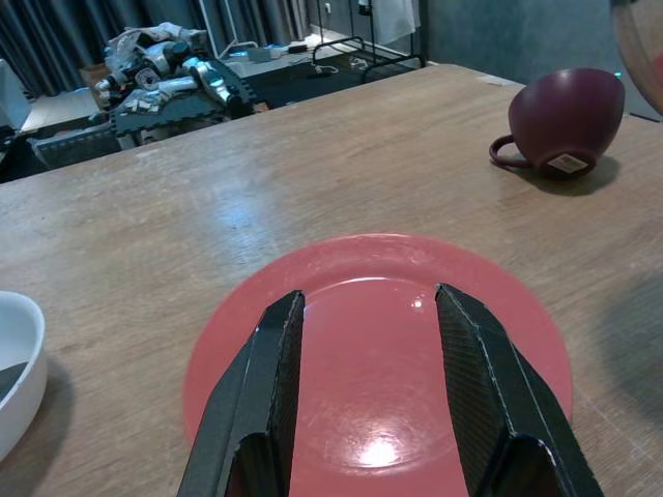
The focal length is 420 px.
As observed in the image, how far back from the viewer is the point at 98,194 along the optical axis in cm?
47.9

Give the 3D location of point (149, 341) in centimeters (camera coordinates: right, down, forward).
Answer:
(-12.2, 6.3, 27.9)

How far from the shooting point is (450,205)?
1.213 ft

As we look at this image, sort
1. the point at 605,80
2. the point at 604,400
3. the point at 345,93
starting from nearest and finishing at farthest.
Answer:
the point at 604,400
the point at 605,80
the point at 345,93

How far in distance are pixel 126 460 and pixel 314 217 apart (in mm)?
229

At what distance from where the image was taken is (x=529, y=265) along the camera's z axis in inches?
11.53

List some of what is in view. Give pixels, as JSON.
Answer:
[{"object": "dark maroon cup", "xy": [565, 121]}]

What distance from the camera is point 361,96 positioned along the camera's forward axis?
63.0 centimetres

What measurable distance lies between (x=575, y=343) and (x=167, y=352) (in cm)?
24.6

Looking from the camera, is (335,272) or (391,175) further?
(391,175)

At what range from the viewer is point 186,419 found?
224mm

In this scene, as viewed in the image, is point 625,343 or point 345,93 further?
point 345,93

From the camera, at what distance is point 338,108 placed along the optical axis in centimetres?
60.5

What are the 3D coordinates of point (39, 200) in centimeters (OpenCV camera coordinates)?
(-34.1, -5.4, 48.9)

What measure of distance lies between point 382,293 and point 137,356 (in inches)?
6.41

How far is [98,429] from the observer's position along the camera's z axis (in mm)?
231

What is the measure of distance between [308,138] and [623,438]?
436mm

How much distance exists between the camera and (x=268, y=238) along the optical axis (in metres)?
0.361
